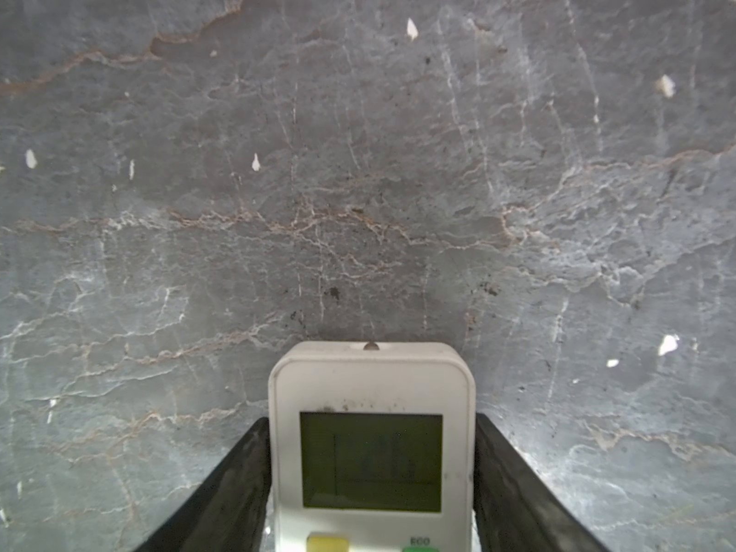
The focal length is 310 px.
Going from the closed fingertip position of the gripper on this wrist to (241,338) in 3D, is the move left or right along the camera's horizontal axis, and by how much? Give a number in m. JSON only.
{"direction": "left", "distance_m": 0.040}

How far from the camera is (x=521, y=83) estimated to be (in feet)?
0.28

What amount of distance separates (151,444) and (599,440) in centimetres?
14.5

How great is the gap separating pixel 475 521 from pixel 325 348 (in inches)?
2.46

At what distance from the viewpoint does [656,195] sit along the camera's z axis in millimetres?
87

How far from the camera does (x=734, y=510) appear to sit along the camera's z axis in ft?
0.32

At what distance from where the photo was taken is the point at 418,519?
0.278 ft

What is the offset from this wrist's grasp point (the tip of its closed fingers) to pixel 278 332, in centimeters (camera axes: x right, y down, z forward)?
(-2.8, -3.0, 0.3)

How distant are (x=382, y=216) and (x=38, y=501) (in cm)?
15.1

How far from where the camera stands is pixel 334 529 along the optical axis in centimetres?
8.7

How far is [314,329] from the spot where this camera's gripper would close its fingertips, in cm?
3.5

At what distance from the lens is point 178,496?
108 millimetres

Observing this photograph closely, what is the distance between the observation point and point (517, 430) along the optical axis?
3.87 inches

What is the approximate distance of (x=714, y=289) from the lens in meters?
0.09

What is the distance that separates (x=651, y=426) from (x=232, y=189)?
145 millimetres

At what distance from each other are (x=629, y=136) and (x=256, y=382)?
13.1 cm

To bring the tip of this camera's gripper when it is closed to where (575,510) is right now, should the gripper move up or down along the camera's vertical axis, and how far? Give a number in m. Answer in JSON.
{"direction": "down", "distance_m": 0.022}

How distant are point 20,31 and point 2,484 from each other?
141mm

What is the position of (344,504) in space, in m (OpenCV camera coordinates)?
(-0.006, 0.057, 0.086)

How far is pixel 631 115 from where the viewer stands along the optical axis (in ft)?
0.28

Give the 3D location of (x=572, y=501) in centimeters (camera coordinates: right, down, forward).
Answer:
(6.4, 6.6, 10.0)

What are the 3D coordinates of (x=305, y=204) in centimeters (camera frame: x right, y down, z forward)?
(-1.9, -2.1, 9.4)
